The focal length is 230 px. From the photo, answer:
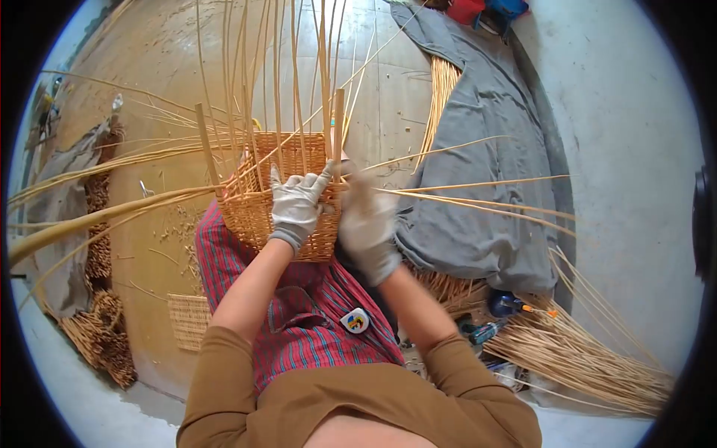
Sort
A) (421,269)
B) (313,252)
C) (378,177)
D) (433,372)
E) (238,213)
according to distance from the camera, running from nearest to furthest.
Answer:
(433,372) → (238,213) → (313,252) → (421,269) → (378,177)

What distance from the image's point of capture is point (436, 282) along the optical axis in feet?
2.880

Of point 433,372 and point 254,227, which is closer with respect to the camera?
point 433,372

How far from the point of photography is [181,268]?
73.4 cm

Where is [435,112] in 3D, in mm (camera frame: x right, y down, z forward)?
(347, -509, 921)

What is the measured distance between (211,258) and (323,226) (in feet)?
0.919

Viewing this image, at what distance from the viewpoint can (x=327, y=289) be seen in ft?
1.650

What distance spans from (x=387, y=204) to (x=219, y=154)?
69.8 centimetres

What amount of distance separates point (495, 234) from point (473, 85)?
71.6cm

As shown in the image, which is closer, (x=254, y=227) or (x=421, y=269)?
(x=254, y=227)

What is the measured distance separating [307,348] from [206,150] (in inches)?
16.93

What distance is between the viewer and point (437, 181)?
31.25 inches

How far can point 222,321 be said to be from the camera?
10.85 inches

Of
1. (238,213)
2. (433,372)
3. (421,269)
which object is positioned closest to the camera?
(433,372)

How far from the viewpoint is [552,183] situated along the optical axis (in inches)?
40.39

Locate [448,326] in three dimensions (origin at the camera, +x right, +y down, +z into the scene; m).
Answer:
(0.152, 0.176, 0.346)

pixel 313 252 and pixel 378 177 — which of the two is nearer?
pixel 313 252

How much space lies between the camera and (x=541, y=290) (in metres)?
0.818

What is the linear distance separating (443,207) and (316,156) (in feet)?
1.583

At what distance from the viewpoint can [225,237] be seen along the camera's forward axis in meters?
0.464

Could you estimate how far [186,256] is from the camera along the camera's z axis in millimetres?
738

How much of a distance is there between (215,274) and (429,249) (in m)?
0.641

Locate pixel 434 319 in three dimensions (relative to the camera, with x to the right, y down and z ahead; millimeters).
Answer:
(126, 160, 347)
